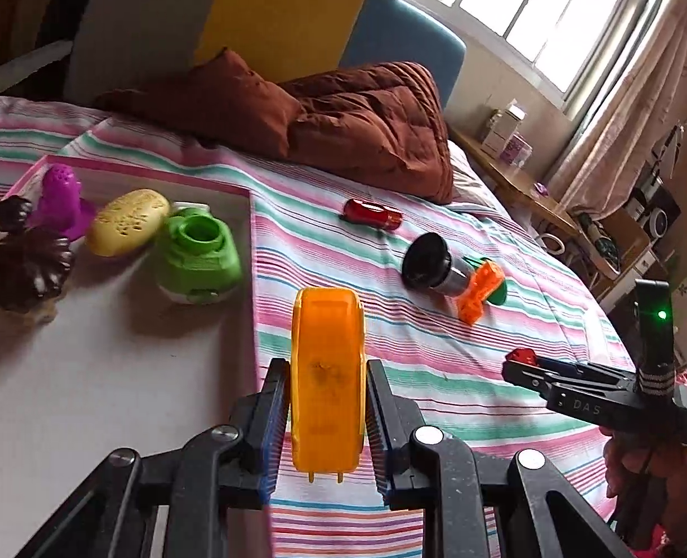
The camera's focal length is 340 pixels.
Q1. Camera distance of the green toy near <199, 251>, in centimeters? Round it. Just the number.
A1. 18

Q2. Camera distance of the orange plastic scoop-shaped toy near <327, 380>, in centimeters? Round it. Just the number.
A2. 11

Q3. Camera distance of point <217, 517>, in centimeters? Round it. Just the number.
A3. 5

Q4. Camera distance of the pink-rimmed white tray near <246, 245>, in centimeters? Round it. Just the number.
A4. 22

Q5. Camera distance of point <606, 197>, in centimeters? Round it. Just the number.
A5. 138

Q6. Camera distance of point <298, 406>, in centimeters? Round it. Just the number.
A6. 11

